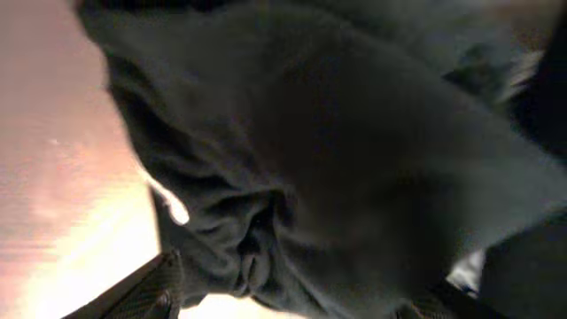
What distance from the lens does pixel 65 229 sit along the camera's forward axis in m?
0.204

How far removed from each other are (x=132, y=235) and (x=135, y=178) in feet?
0.147

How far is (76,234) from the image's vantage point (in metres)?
0.205

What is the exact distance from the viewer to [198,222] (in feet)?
0.362

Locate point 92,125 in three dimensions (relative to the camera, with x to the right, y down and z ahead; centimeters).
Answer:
(-11.9, -2.2, 17.7)

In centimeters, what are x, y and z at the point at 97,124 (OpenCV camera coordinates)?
(-11.6, -2.2, 17.7)

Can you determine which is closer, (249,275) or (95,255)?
(249,275)

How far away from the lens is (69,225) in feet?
0.667

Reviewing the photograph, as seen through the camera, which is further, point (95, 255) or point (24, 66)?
point (95, 255)

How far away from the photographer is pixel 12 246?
0.699 ft

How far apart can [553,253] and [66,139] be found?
0.258m

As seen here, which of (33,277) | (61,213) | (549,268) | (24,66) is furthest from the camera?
(33,277)

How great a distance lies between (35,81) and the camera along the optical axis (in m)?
0.171

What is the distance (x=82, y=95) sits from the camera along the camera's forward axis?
17.1 cm

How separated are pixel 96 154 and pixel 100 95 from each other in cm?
3.9

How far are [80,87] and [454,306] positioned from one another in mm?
206

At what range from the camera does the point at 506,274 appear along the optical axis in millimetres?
122
